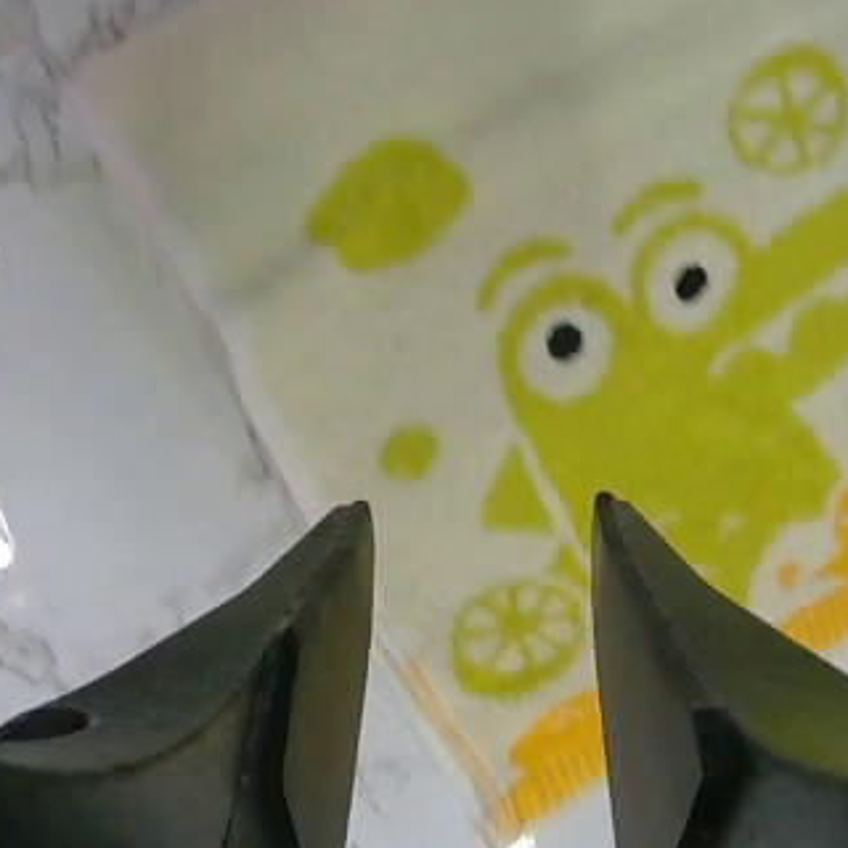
The duck towel at (666, 162) closer than 0.3 meters to the fingertips?
=> Yes.
